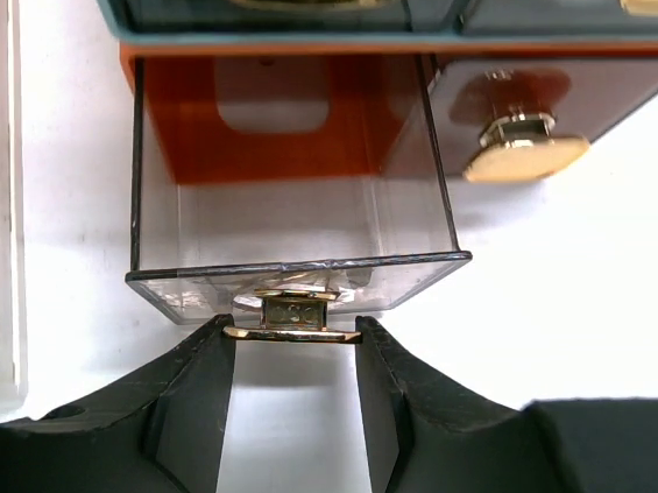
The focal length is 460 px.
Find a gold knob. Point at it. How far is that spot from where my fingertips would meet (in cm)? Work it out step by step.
Where the fingertips would meet: at (292, 325), depth: about 14.9 cm
Gold knob: at (521, 152), depth: about 14.7 cm
Ahead = object depth - fingertip depth = 14.7 - 14.9 = -0.2 cm
Right of the fingertips: about 7.4 cm
Down from the fingertips: about -5.6 cm
Distance = sqrt(ahead^2 + right^2 + down^2) = sqrt((-0.2)^2 + 7.4^2 + (-5.6)^2) = 9.3 cm
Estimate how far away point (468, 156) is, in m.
0.17
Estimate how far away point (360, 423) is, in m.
0.16
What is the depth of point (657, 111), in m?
0.22
